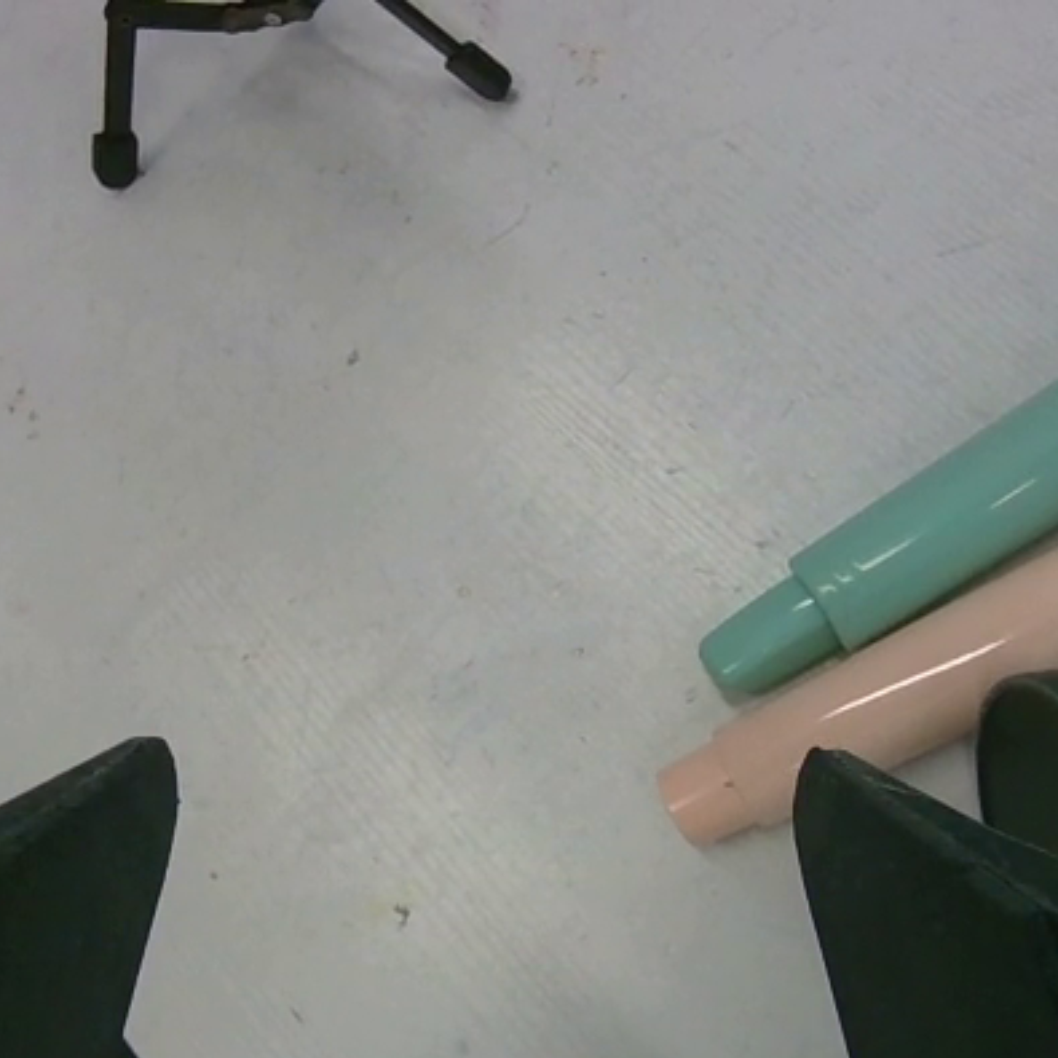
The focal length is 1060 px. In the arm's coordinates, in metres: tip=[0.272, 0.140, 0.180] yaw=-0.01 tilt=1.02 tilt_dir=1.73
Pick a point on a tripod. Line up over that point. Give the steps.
Tripod: at (470, 65)
Going straight down, the gripper lands at: (648, 776)
Gap right in the image ≈ -0.055 m
Gap up in the image ≈ 0.235 m
Image right, in the arm's axes = (cos(yaw), sin(yaw)) = (cos(-0.01), sin(-0.01)) = (1.000, -0.010)
Image up, in the arm's axes = (-sin(yaw), cos(yaw)) = (0.010, 1.000)
Move = gap right * image right + gap up * image up = -0.055 * (1.000, -0.010) + 0.235 * (0.010, 1.000) = (-0.053, 0.236) m
Goal = tip + move = (0.272, 0.140) + (-0.053, 0.236) = (0.219, 0.376) m
Length of the move = sqrt((-0.053)^2 + 0.236^2) = 0.242 m
Lined up before moving (within 0.02 m)? 0.242 >= 0.02, so no
